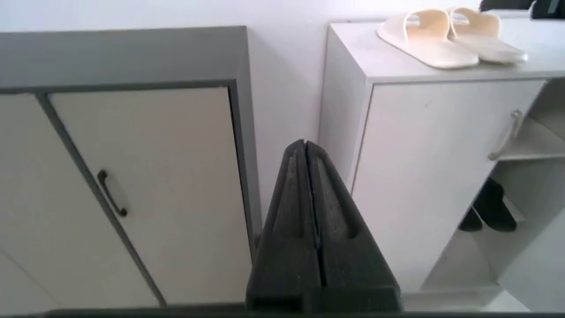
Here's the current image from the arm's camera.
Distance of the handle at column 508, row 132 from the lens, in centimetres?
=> Maybe 43.6 cm.
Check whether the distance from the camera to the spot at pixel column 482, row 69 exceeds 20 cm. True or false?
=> True
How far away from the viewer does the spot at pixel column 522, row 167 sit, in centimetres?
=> It's roughly 69.9 cm from the lens.
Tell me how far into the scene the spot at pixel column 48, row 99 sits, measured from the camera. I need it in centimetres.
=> Depth: 36.8 cm.
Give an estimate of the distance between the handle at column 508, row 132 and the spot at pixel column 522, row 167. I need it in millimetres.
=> ~361 mm
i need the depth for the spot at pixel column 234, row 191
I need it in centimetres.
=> The camera is 47.7 cm from the spot at pixel column 234, row 191.
